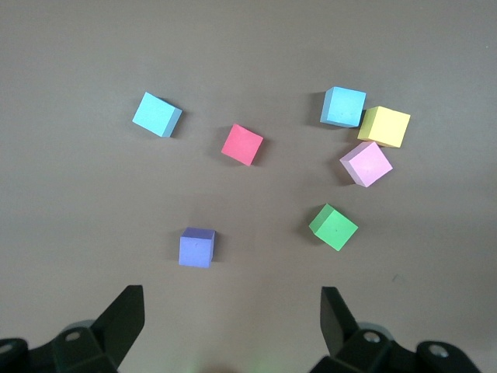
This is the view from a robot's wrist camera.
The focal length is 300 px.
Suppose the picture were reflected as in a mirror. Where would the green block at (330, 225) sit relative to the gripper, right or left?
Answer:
left
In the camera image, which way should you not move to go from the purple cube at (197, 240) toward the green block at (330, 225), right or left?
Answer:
left
